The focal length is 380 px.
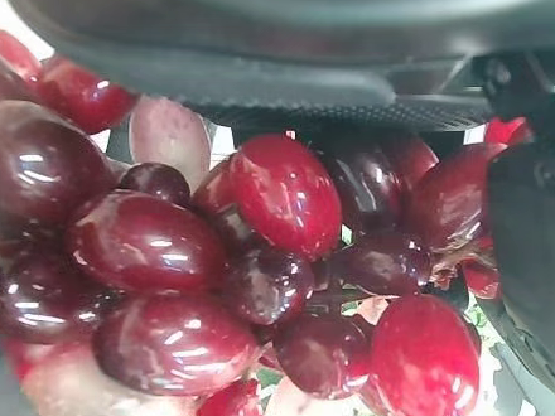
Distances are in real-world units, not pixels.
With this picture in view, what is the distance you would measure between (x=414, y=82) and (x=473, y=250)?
1.86 inches

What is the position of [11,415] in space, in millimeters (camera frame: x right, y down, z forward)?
(-52, 41, 80)

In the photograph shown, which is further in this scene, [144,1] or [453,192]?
[453,192]

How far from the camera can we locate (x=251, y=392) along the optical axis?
0.310ft

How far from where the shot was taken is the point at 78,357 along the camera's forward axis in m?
0.088

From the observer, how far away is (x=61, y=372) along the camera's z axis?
90mm

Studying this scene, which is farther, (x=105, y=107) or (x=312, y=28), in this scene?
(x=105, y=107)

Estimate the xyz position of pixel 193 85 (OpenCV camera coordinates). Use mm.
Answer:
(-13, -19, 66)

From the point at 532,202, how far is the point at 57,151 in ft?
0.328

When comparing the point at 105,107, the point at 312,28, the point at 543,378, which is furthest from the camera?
the point at 105,107

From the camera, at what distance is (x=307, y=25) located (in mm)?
52

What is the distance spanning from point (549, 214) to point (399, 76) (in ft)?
0.114

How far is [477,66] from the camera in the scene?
58 millimetres

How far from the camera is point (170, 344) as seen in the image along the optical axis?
0.266ft

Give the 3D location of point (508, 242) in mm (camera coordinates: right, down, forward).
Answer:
(47, 7, 71)

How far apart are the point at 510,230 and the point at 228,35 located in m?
0.061

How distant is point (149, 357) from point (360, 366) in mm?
46

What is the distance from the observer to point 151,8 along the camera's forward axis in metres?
0.053

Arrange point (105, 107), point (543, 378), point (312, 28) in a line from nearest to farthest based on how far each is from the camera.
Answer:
point (312, 28), point (543, 378), point (105, 107)

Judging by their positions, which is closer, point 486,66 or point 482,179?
point 486,66

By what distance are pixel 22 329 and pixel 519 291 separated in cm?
10.8

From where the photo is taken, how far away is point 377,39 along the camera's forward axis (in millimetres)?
52

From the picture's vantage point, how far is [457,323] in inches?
3.32
